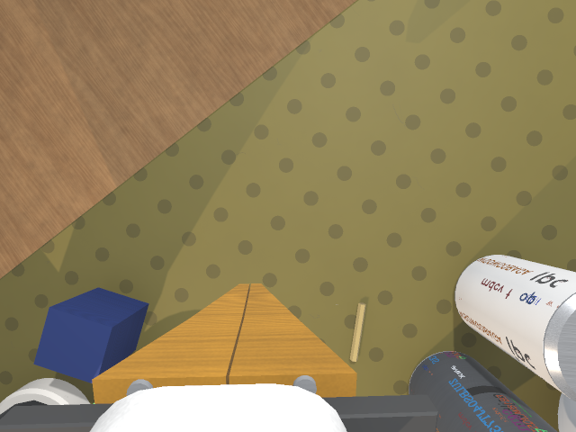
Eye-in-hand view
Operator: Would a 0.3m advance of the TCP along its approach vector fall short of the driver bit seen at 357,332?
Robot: no
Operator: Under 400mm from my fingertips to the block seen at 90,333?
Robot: yes
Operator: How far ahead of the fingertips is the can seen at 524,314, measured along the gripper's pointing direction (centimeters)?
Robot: Approx. 3.6cm.
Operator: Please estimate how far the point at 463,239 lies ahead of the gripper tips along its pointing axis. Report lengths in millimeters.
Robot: 126mm ahead.
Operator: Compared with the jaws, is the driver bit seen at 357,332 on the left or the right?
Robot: Easy: right.
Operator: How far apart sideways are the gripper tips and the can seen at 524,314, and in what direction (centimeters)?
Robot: 16.9cm right or so.
